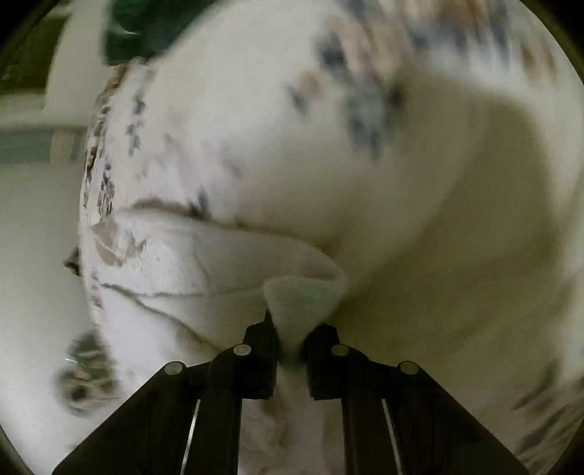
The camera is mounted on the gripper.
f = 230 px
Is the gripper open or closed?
The gripper looks nearly closed.

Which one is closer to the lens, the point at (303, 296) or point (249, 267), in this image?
the point at (303, 296)

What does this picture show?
A close-up from a gripper camera shows dark gripper fingers at a fold of pale cloth, with a blurry dark floral pattern on some of the fabric.

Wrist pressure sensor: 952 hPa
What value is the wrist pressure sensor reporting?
The wrist pressure sensor reads 952 hPa.

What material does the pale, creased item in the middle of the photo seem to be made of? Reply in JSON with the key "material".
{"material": "fabric"}

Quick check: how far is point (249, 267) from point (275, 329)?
about 5.9 centimeters

